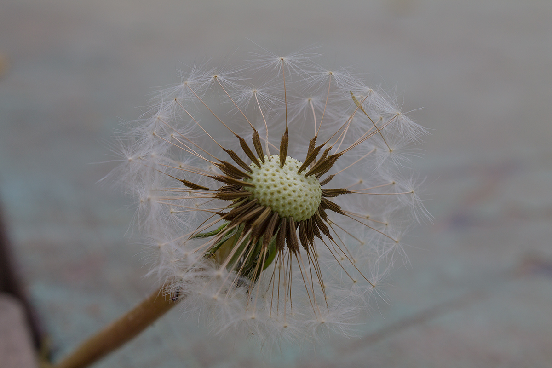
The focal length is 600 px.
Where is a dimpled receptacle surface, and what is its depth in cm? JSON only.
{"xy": [285, 188], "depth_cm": 6.4}
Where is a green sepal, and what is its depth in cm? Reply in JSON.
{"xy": [210, 232], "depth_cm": 6.8}
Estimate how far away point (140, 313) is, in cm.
7.2
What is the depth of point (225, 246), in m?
0.067
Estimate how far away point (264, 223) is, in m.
0.065
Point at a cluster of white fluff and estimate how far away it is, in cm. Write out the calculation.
Position in the image: (270, 110)
Endpoints: (135, 121), (402, 256)
Size in the image = √((402 − 135)² + (256 − 121)²) = 299 px
True size ≈ 3.8 cm
Distance from the camera = focal length × true size ÷ size in the image = 600 × 3.8 ÷ 299 = 7.6 cm
